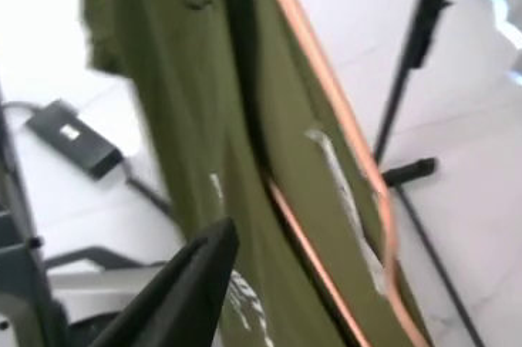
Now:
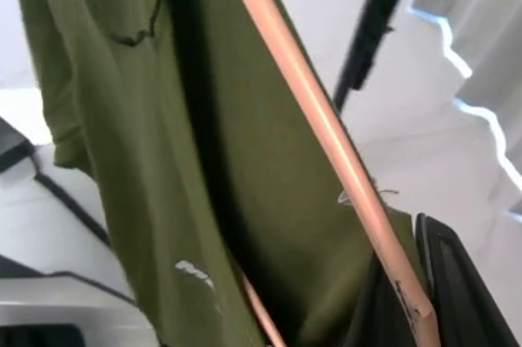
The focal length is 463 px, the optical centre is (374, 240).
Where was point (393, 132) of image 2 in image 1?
[450, 112]
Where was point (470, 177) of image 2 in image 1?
out of view
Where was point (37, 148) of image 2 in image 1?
[127, 158]
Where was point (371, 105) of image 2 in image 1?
[427, 87]
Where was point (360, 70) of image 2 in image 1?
[420, 47]
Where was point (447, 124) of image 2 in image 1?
[505, 99]
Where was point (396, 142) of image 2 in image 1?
[454, 122]
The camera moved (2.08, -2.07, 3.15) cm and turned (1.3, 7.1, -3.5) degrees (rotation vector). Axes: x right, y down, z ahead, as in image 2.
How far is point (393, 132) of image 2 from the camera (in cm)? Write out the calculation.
In image 1: (450, 112)
Lens distortion: small
Corrected for the turn = (450, 112) rotated by (-1.3, -7.1, 3.5) degrees = (399, 128)
Disparity in x = 399 - 393 = 6 px, too small to triangulate
Estimated depth: about 135.2 cm
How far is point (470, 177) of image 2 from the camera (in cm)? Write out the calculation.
In image 1: out of view, so can't triangulate
Estimated depth: about 138.2 cm
